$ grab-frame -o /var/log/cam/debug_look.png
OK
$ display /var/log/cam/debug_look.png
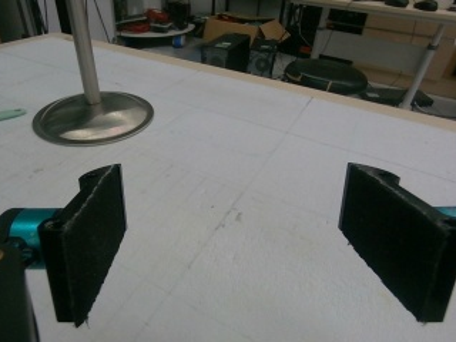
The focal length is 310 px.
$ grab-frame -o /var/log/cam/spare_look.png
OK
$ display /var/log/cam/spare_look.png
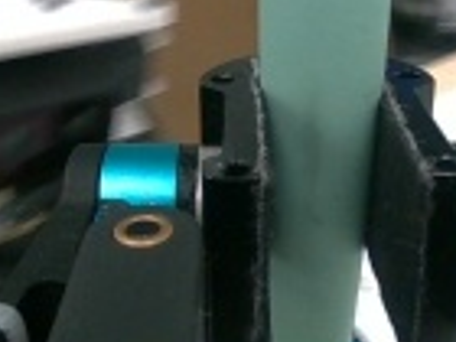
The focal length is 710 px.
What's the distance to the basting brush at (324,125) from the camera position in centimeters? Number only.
9.3

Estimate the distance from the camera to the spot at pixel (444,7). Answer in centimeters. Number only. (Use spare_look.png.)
224.0

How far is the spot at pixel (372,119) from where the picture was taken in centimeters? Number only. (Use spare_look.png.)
9.5

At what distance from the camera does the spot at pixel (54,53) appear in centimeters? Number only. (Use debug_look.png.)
57.5

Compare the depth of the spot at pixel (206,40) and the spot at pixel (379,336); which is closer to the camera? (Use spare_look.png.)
spot at pixel (379,336)

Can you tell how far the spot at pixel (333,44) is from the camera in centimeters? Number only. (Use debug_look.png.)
202.8

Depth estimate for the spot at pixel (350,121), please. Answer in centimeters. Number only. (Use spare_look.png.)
9.3

